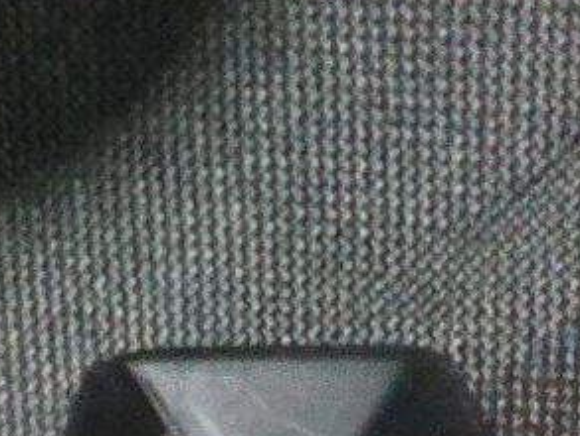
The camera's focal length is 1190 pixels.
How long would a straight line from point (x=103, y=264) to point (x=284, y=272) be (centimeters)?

~2.1 centimetres.

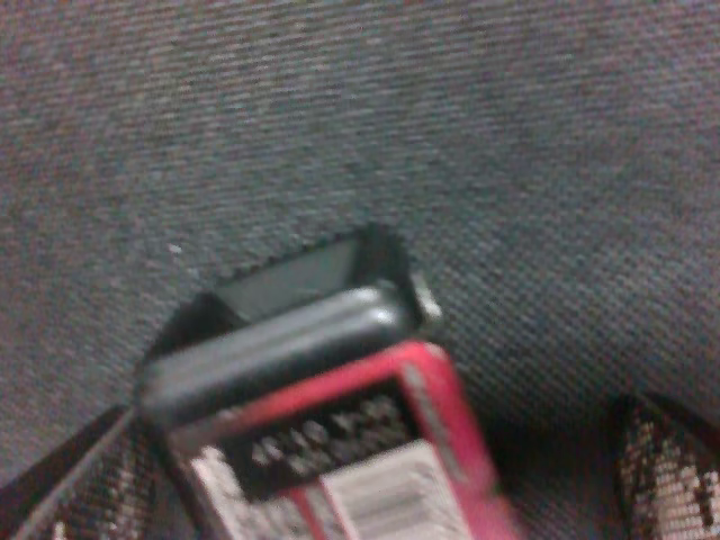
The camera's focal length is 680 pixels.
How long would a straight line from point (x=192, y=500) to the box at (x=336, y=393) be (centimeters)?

~2.4 centimetres.

